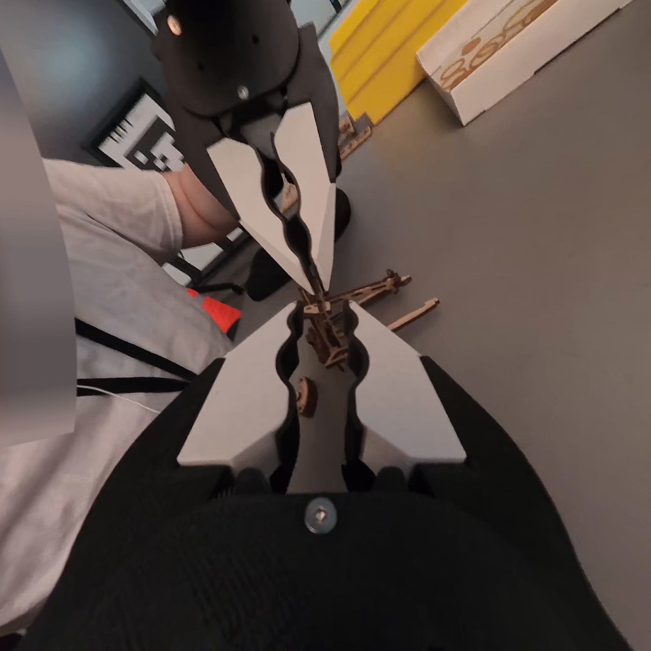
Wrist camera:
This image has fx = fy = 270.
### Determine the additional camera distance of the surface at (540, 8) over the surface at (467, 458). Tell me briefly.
It's 20.1 centimetres deeper.

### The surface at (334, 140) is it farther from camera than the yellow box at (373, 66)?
no

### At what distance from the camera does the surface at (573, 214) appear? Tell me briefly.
Estimated at 14.9 centimetres.

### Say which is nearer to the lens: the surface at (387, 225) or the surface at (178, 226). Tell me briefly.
Should be the surface at (387, 225).

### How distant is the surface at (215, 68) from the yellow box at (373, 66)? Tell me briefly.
Around 32.5 centimetres, point to point.

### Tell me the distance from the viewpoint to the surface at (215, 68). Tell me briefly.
The camera is 13.9 centimetres from the surface at (215, 68).

